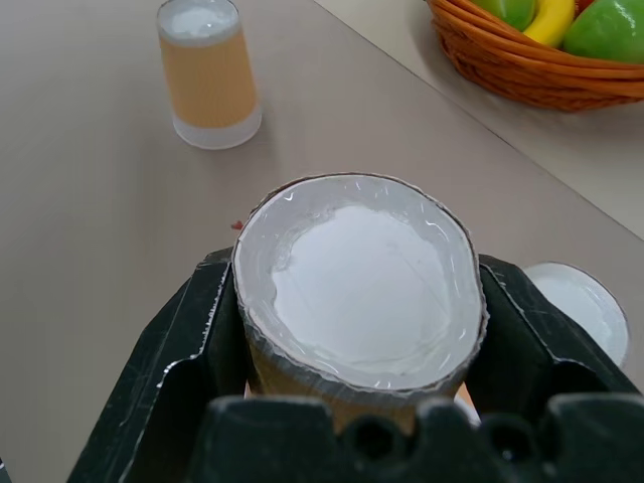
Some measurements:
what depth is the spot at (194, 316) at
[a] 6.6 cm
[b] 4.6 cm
a
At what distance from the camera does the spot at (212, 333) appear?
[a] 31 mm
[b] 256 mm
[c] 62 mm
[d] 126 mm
c
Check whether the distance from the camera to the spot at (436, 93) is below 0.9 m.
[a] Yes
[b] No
a
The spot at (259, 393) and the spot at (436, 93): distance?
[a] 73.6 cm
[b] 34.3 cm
b
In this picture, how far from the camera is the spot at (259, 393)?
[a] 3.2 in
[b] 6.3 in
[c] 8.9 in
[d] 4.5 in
a
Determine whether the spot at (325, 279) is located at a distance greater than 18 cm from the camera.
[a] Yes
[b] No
b
